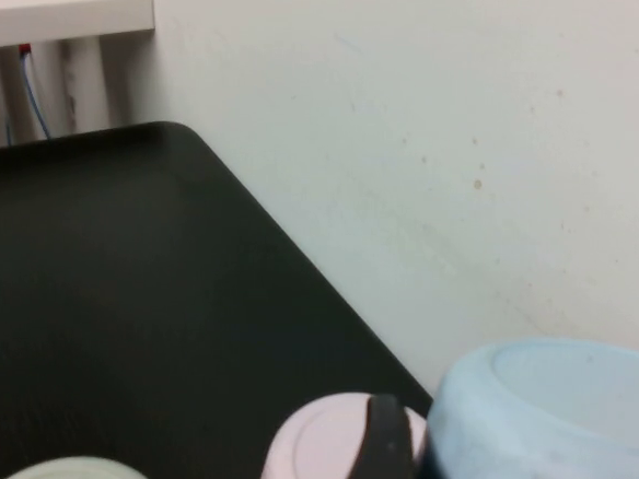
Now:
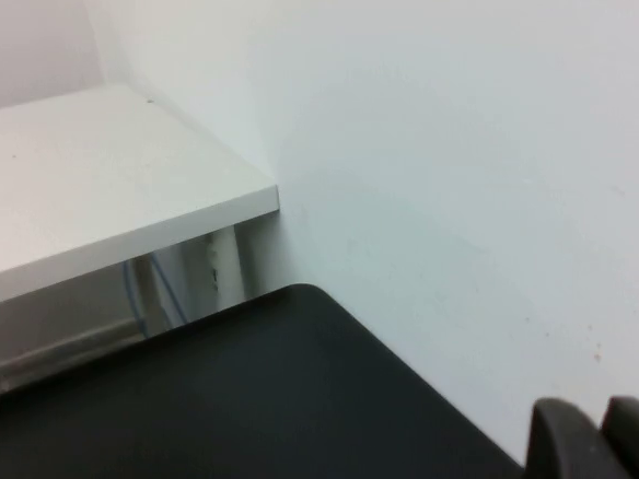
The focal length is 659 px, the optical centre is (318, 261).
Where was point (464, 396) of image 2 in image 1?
[327, 253]
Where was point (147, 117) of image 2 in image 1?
out of view
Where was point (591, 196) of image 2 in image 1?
out of view
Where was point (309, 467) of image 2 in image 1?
[117, 311]
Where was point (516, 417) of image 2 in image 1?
[379, 274]
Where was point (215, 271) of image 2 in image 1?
[72, 101]
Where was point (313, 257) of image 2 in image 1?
[186, 87]
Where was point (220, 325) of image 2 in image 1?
[56, 150]
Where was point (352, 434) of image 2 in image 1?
[184, 282]
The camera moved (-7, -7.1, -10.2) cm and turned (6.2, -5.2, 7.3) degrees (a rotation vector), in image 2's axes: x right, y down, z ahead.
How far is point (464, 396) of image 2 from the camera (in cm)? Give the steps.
In image 1: (327, 253)
Lens distortion: small
Corrected for the turn = (327, 253) rotated by (-6.2, 5.2, -7.3) degrees = (391, 320)
Parallax in y = 320 − 396 = -76 px
Pixels from centre = 320 − 261 = 59 px
Depth = (focal length × move down − pixels from centre × move ahead) / parallax = (659 × (-7.1) − 59 × (-10.2)) / (-76) = (-4678.9 − (-601.8)) / (-76) = -4077.1 / (-76) = 53.6 cm
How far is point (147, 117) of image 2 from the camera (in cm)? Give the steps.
In image 1: out of view, so can't triangulate
Depth ≈ 94.2 cm
